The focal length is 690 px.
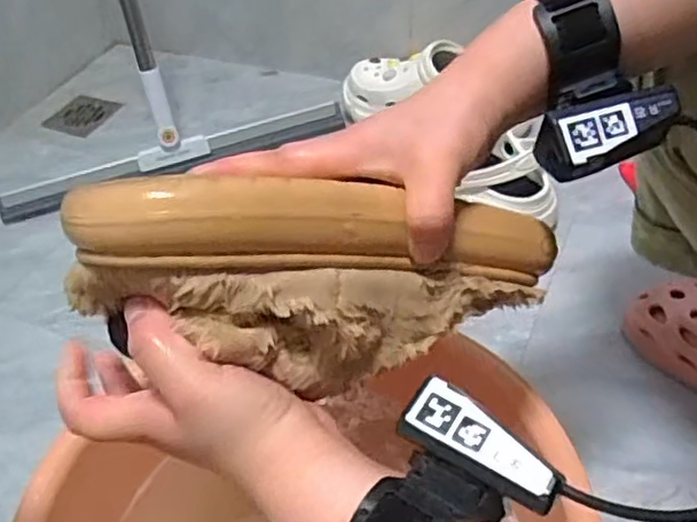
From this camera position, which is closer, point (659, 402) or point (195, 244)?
point (195, 244)

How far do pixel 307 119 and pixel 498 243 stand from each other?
0.690 m

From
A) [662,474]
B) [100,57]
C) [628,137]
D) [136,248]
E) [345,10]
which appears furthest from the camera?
[100,57]

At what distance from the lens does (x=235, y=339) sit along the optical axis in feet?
0.985

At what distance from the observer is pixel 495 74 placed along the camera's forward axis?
13.47 inches

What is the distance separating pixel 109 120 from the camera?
1.128 meters

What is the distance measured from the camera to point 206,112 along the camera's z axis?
1.119 meters

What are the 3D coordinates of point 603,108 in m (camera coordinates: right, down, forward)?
(0.126, -0.076, 0.342)

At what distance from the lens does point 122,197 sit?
10.76 inches

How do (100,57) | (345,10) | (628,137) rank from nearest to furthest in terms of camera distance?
1. (628,137)
2. (345,10)
3. (100,57)

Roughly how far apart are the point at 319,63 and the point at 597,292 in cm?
63.2

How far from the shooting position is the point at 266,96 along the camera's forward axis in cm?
114.8

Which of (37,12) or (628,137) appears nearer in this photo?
(628,137)

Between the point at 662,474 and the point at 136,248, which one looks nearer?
the point at 136,248

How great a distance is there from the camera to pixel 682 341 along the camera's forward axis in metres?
0.670

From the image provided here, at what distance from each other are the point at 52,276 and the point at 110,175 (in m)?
0.176

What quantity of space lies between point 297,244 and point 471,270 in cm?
11.2

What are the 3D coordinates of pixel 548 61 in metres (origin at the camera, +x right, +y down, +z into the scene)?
(0.099, -0.099, 0.343)

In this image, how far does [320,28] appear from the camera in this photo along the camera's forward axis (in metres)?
1.095

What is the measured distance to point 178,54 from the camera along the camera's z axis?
4.077 feet

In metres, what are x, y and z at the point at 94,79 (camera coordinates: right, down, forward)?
(-0.456, -0.327, 1.240)

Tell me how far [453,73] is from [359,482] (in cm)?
20.8

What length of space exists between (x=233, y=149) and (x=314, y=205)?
725mm
